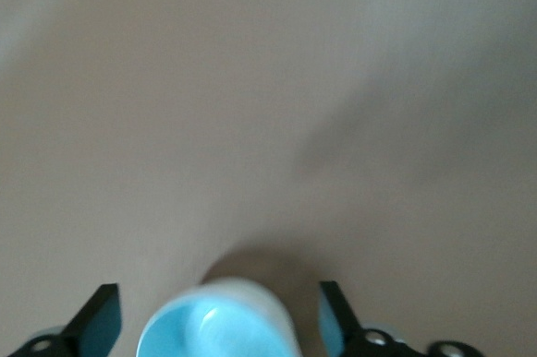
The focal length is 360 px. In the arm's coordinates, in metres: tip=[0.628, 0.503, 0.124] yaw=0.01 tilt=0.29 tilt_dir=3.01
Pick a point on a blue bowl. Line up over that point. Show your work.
Blue bowl: pixel (218, 353)
Where the gripper would land: (270, 226)
Offset right in the picture ≈ -0.035 m
Offset up in the picture ≈ -0.093 m
Picture right, in the arm's axes = (cos(yaw), sin(yaw)) = (cos(0.01), sin(0.01)) = (1.000, 0.010)
Picture up, in the arm's axes = (-sin(yaw), cos(yaw)) = (-0.010, 1.000)
Move = offset right × picture right + offset up × picture up = -0.035 × (1.000, 0.010) + (-0.093) × (-0.010, 1.000) = (-0.034, -0.093) m
Goal = tip + move = (0.628, 0.503) + (-0.034, -0.093) = (0.594, 0.410) m
Distance to move = √((-0.034)² + (-0.093)²) = 0.099 m
Lined up before the move (within 0.02 m)? 0.099 ≥ 0.02, so no
